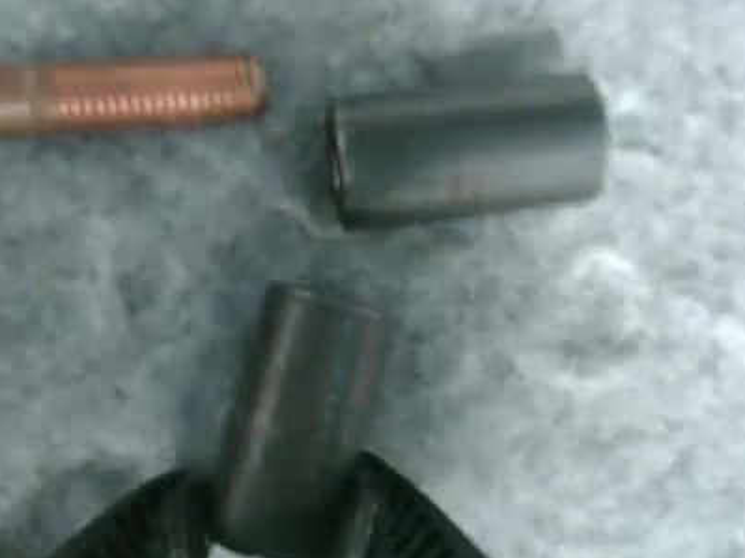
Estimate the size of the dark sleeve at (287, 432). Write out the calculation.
Physical span ≈ 3.5 cm
Edge pixels: (251, 556), (329, 295)
Span in the image = √((329 − 251)² + (556 − 295)²) = 272 px
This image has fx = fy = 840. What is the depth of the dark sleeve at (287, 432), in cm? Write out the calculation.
Distance = focal length × physical span ÷ span in the image = 840 × 3.5 ÷ 272 = 10.8 cm
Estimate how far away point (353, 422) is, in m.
0.110
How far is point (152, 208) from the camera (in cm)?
11.3
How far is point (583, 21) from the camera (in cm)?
11.6
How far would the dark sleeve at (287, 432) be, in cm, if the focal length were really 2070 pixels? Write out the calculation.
Distance = focal length × physical span ÷ span in the image = 2070 × 3.5 ÷ 272 = 26.6 cm
